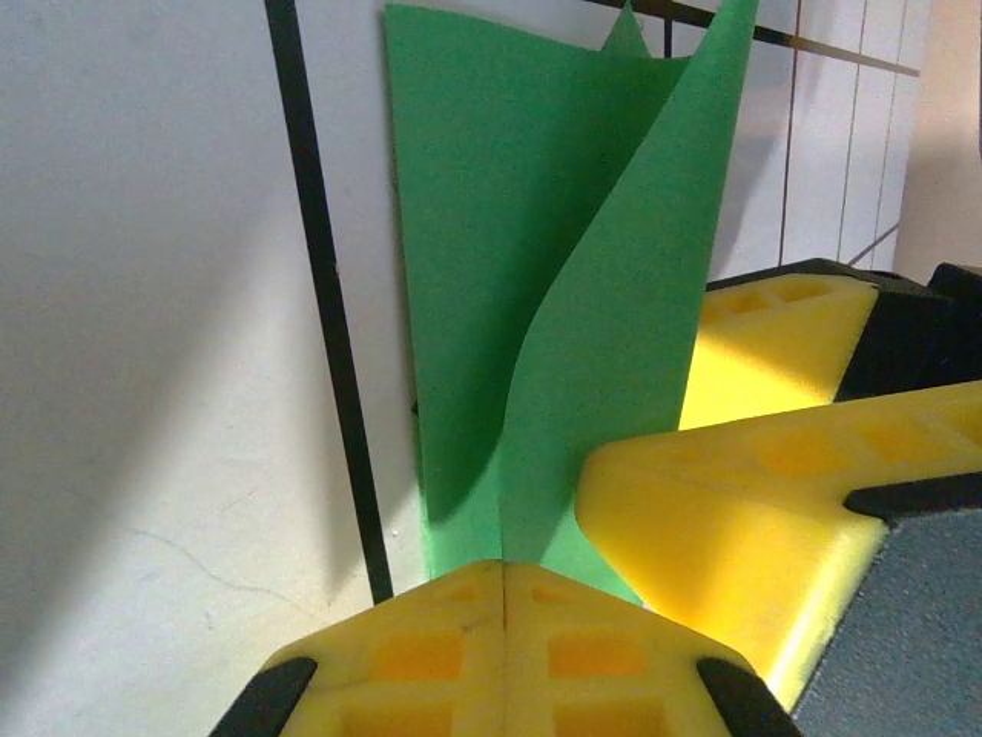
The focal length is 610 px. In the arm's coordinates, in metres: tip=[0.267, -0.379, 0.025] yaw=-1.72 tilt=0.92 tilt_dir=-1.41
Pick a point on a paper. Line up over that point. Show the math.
Paper: pixel (507, 231)
Spot straight below the gripper: (442, 568)
Offset right in the image ≈ 0.013 m
Offset up in the image ≈ 0.055 m
Image right, in the arm's axes = (cos(yaw), sin(yaw)) = (cos(-1.72), sin(-1.72)) = (-0.149, -0.989)
Image up, in the arm's axes = (-sin(yaw), cos(yaw)) = (0.989, -0.149)
Move = offset right × image right + offset up × image up = 0.013 × (-0.149, -0.989) + 0.055 × (0.989, -0.149) = (0.052, -0.021) m
Goal = tip + move = (0.267, -0.379) + (0.052, -0.021) = (0.319, -0.400) m
Length of the move = √(0.052² + (-0.021)²) = 0.056 m
Lined up before moving (within 0.02 m)? 0.056 ≥ 0.02, so no
